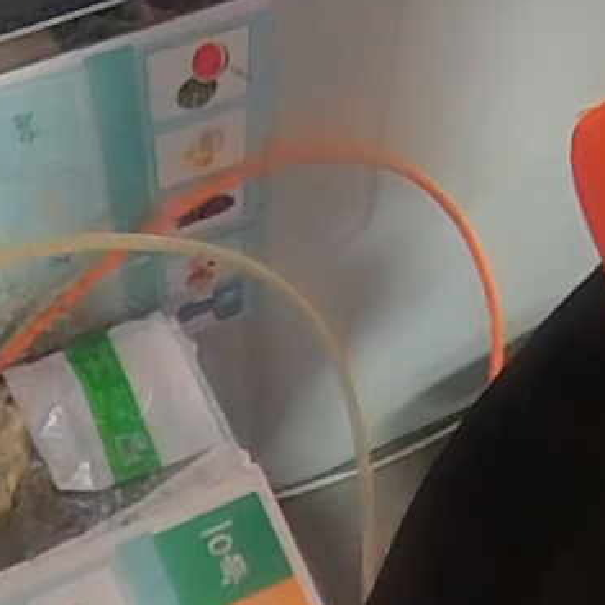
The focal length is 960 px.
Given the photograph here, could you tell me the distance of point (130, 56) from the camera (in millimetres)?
576

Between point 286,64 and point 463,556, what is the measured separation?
347mm

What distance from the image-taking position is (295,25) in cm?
62.0

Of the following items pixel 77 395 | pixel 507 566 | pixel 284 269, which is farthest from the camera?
pixel 284 269

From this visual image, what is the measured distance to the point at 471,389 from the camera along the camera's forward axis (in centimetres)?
152.1

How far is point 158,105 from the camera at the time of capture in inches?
24.61

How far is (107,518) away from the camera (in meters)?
0.74

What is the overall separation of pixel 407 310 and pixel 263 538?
0.52 m

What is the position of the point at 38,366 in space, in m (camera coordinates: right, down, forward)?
(-0.216, 0.053, 0.786)

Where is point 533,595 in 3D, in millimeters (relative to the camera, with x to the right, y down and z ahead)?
(121, 154, 494)

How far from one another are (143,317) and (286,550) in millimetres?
236

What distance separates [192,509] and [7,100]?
1.112ft

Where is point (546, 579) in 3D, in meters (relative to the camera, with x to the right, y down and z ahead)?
(0.129, 0.146, 0.497)

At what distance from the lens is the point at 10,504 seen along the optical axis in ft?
2.39

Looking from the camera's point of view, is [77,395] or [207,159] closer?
[207,159]

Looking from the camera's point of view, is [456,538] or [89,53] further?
[89,53]

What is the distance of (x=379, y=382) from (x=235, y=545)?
629 mm

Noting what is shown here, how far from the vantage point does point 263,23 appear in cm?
60.0

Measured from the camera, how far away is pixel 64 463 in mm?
745

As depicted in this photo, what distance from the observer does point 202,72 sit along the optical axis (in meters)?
0.61

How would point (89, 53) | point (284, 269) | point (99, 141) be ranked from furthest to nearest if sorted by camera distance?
point (284, 269), point (99, 141), point (89, 53)

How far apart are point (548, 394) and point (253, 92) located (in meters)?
0.30

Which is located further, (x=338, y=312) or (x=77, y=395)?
(x=338, y=312)
